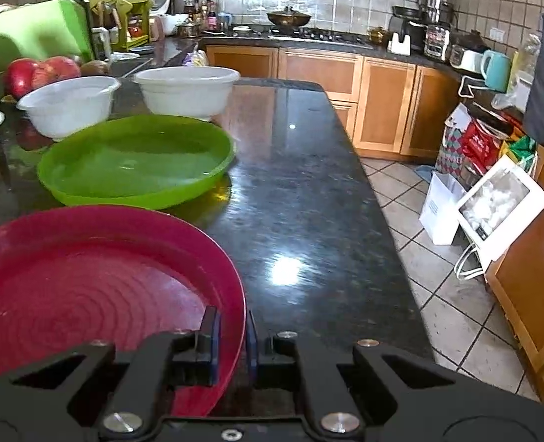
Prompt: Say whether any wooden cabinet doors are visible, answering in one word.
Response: Yes

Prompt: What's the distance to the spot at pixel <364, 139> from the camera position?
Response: 2.80 metres

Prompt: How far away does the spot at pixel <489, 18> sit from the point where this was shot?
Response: 1.96 metres

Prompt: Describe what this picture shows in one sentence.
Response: A kitchen with a dark, shiny counter holding a large dark pink dish, a green dish and white bowls, with a black gripper at the bottom edge.

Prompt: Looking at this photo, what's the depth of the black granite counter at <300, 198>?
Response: 0.32 metres

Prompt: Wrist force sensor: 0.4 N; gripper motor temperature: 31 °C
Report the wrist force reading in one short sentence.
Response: The wrist force reading is 0.4 N.

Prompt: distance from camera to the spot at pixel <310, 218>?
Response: 0.29 metres

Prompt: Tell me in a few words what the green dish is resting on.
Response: A dark, shiny countertop

